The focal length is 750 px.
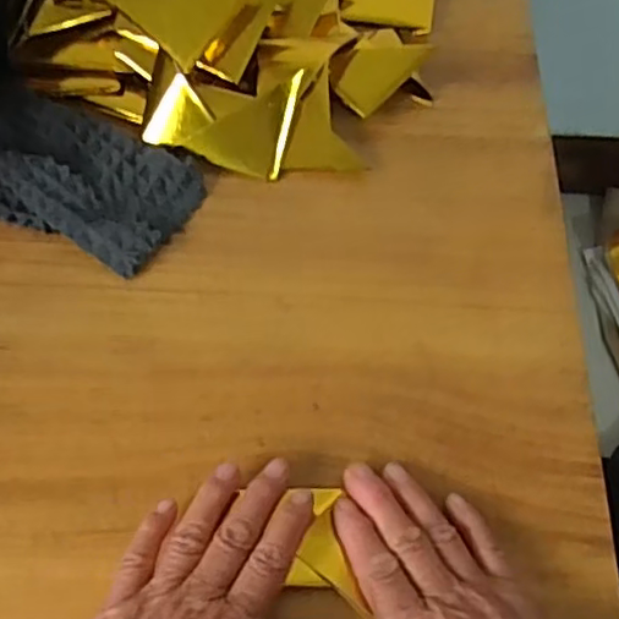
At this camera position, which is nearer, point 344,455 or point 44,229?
point 344,455

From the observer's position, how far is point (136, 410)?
1.378 ft

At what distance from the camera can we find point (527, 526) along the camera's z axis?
0.393 metres

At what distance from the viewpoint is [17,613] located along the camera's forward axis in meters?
0.364

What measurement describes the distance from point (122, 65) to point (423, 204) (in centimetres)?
22.7

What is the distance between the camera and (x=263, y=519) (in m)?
0.372

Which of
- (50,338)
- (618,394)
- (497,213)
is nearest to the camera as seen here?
(50,338)

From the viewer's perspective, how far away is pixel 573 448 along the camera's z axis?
0.417 meters

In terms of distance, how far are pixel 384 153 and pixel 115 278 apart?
19.9 centimetres

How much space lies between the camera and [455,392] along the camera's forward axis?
43.2 cm

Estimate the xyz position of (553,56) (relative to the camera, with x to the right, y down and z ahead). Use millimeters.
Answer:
(303, -314, 925)

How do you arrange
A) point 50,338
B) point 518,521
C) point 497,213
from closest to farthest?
point 518,521 → point 50,338 → point 497,213

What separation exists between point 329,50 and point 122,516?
1.085 feet

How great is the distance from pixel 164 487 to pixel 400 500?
0.123 metres

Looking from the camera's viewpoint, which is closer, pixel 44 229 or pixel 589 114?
pixel 44 229

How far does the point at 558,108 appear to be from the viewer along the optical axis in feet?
3.139

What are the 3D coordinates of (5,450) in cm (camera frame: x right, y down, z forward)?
(-16.2, 7.5, 40.8)

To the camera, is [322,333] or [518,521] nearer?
[518,521]

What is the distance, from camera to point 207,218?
1.584 feet

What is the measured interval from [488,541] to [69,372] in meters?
0.244

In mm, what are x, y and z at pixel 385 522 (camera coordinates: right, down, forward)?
(38, 106, 375)

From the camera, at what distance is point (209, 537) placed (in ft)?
1.193

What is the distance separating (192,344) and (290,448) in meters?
0.084
